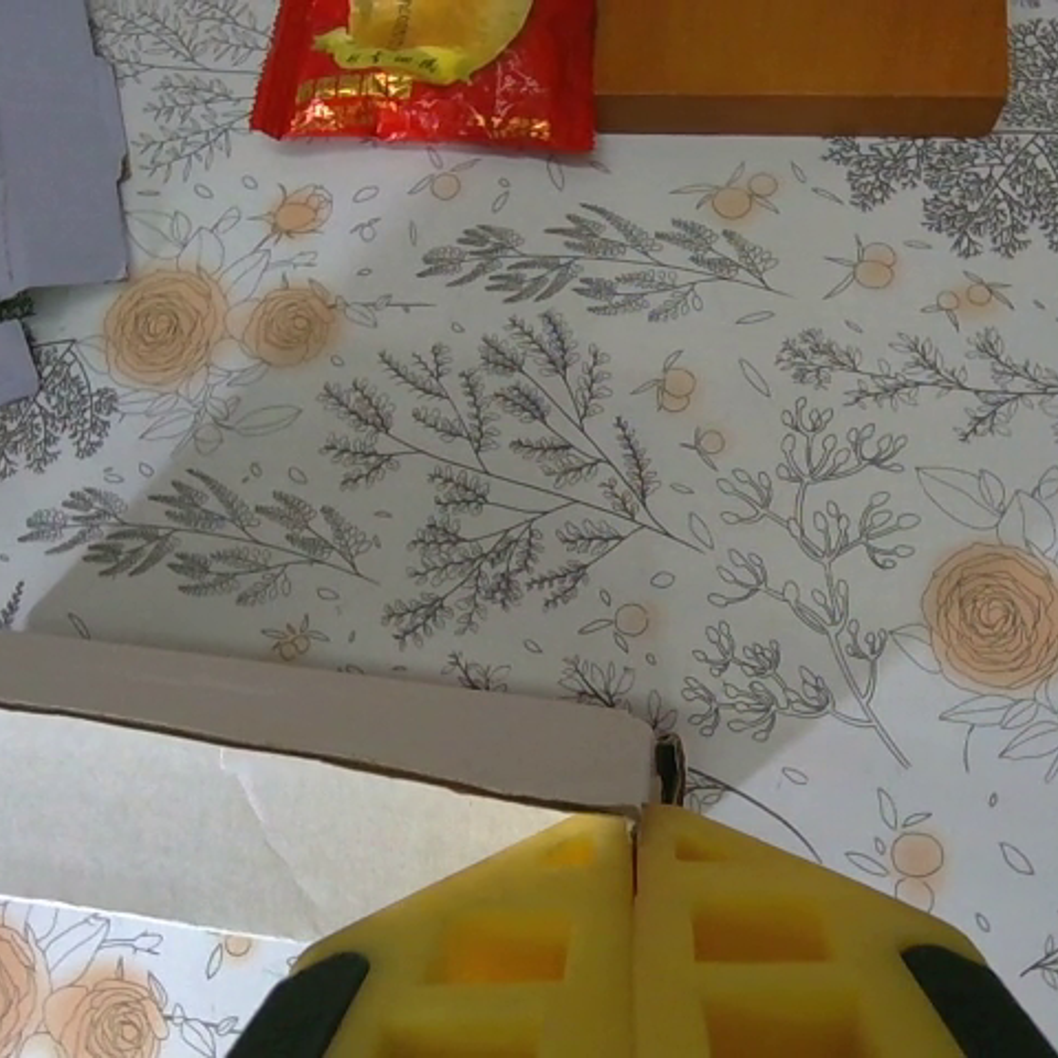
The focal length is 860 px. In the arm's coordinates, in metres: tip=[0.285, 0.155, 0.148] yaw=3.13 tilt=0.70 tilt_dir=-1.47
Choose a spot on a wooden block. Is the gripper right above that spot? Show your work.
Wooden block: at (743, 67)
Where the gripper would land: (676, 799)
Gap right in the picture ~ 0.028 m
Gap up in the picture ~ 0.205 m
Picture right, in the arm's axes = (cos(yaw), sin(yaw)) = (cos(3.13), sin(3.13)) = (-1.000, 0.012)
Picture up, in the arm's axes = (-sin(yaw), cos(yaw)) = (-0.012, -1.000)
Move = gap right * picture right + gap up * picture up = 0.028 * (-1.000, 0.012) + 0.205 * (-0.012, -1.000) = (-0.030, -0.205) m
Target = tip + move = (0.285, 0.155) + (-0.030, -0.205) = (0.255, -0.050) m
Distance to move = sqrt((-0.030)**2 + (-0.205)**2) = 0.207 m
Lined up (within 0.02 m)? 0.207 >= 0.02, so no
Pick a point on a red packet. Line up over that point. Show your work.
Red packet: at (530, 100)
Where the gripper would land: (676, 799)
Gap right in the picture ~ -0.036 m
Gap up in the picture ~ 0.203 m
Picture right, in the arm's axes = (cos(yaw), sin(yaw)) = (cos(3.13), sin(3.13)) = (-1.000, 0.012)
Picture up, in the arm's axes = (-sin(yaw), cos(yaw)) = (-0.012, -1.000)
Move = gap right * picture right + gap up * picture up = -0.036 * (-1.000, 0.012) + 0.203 * (-0.012, -1.000) = (0.034, -0.203) m
Target = tip + move = (0.285, 0.155) + (0.034, -0.203) = (0.319, -0.048) m
Distance to move = sqrt(0.034**2 + (-0.203)**2) = 0.206 m
Lined up to begin with (within 0.02 m)? 0.206 >= 0.02, so no
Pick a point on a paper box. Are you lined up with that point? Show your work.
Paper box: at (14, 104)
Where the gripper would land: (676, 799)
Gap right in the picture ~ -0.206 m
Gap up in the picture ~ 0.218 m
Picture right, in the arm's axes = (cos(yaw), sin(yaw)) = (cos(3.13), sin(3.13)) = (-1.000, 0.012)
Picture up, in the arm's axes = (-sin(yaw), cos(yaw)) = (-0.012, -1.000)
Move = gap right * picture right + gap up * picture up = -0.206 * (-1.000, 0.012) + 0.218 * (-0.012, -1.000) = (0.203, -0.220) m
Target = tip + move = (0.285, 0.155) + (0.203, -0.220) = (0.488, -0.065) m
Distance to move = sqrt(0.203**2 + (-0.220)**2) = 0.299 m
Lined up (within 0.02 m)? 0.299 >= 0.02, so no
